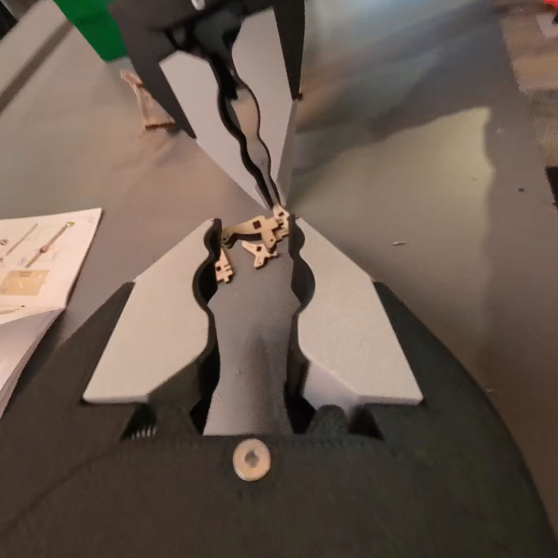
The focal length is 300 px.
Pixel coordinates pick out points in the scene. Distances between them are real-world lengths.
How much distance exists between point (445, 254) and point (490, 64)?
0.549 feet

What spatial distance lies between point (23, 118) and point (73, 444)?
474 millimetres

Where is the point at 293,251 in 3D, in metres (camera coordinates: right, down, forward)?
(0.005, -0.012, 0.125)

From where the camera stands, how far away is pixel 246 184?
0.180 metres

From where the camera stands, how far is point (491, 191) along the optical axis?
0.184m

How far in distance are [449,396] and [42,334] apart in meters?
0.229

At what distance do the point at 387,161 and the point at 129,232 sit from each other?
199 mm

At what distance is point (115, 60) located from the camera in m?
0.354

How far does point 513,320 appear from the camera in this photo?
15.6 cm

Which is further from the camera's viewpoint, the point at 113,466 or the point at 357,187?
the point at 357,187

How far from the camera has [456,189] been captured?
0.189 meters

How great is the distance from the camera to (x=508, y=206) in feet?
0.587

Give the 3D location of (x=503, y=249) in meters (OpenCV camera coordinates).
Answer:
(0.118, -0.018, 0.170)

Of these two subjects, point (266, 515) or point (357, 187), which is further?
point (357, 187)

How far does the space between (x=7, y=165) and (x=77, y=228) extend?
17.3cm

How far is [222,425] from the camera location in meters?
0.160

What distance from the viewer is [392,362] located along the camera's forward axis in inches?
2.90

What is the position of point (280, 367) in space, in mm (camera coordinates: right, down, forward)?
(-1, 46, 167)

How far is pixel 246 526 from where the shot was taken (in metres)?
0.046

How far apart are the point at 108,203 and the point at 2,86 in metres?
0.390
